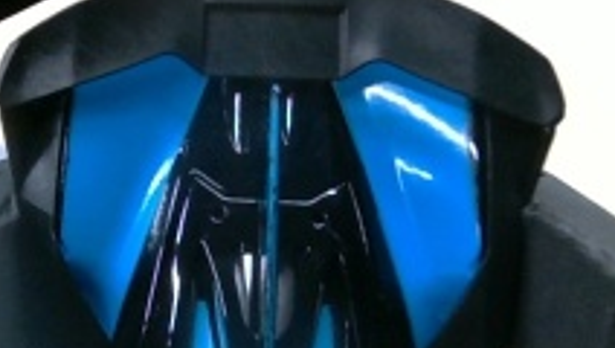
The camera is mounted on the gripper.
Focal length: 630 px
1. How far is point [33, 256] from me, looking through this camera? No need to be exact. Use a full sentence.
Measured from the camera, point [33, 256] is 7 centimetres away.
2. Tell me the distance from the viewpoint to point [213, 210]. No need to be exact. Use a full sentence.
Point [213, 210] has a depth from the camera of 7 centimetres.
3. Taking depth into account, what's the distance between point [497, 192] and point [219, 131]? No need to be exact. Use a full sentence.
Point [219, 131] lies at a distance from point [497, 192] of about 3 centimetres.
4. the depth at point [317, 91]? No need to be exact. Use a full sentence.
The distance between the lens and point [317, 91] is 7 centimetres.
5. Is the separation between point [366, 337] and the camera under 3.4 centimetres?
No.
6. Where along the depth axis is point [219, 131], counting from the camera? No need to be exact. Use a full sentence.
Point [219, 131] lies at roughly 7 centimetres from the camera.
